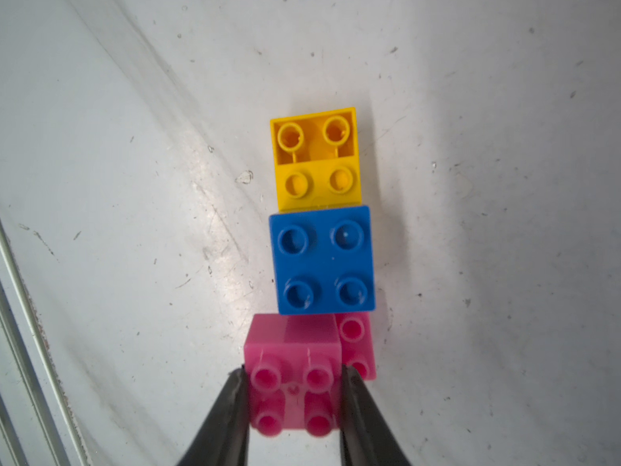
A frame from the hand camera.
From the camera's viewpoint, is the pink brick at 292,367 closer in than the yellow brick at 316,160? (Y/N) Y
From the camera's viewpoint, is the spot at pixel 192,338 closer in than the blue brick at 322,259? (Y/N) N
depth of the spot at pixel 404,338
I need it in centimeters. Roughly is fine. roughly 13 cm
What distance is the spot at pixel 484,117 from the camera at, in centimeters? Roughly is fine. roughly 11 cm
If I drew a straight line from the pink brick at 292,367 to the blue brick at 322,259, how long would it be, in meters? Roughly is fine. roughly 0.03 m
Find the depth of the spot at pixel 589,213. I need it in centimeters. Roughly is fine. roughly 11 cm
